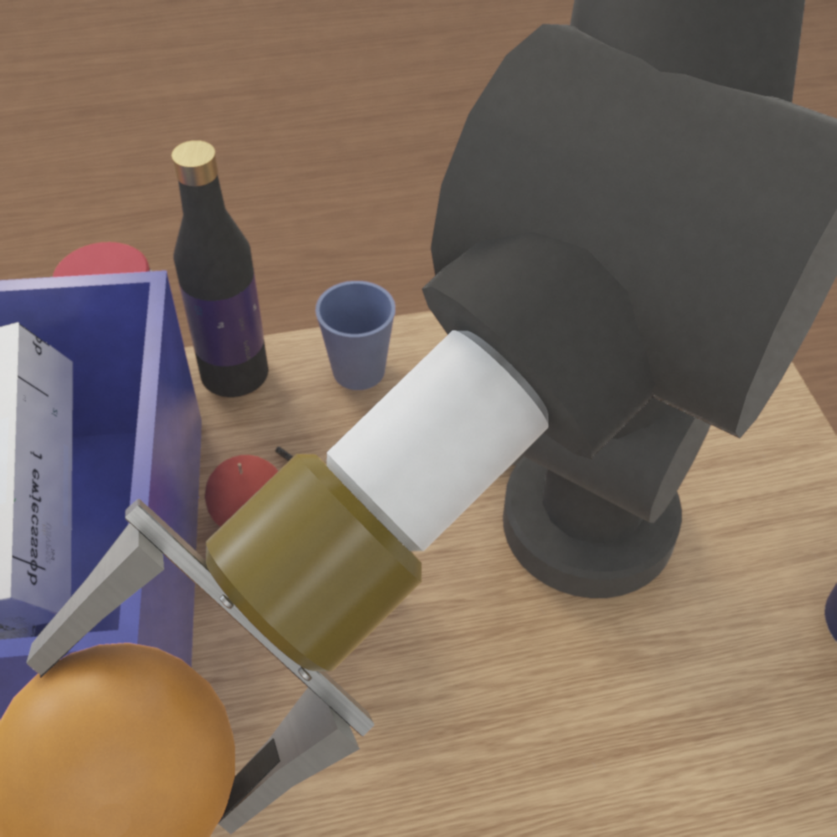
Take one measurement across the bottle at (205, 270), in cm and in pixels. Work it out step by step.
Real size ≈ 5.8 cm
Opposite edges: (178, 276), (252, 260)
Size in the image = √((252 - 178)² + (276 - 260)²) = 76 px
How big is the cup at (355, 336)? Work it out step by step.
Real size ≈ 9.2 cm
Opposite edges: (355, 281), (355, 389)
Size in the image = 389 - 281 = 108 px
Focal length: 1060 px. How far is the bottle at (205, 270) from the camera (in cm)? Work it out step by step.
Depth = focal length · real size / size in the image = 1060 · 5.8 / 76 = 80.9 cm
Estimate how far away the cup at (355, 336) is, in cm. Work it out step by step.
Depth = focal length · real size / size in the image = 1060 · 9.2 / 108 = 90.3 cm
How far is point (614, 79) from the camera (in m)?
0.322
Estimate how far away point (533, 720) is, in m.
0.730
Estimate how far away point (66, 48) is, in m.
2.795
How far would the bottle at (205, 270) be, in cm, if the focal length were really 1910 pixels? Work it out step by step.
Depth = focal length · real size / size in the image = 1910 · 5.8 / 76 = 145.8 cm
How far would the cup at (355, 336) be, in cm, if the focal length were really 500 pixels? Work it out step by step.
Depth = focal length · real size / size in the image = 500 · 9.2 / 108 = 42.6 cm
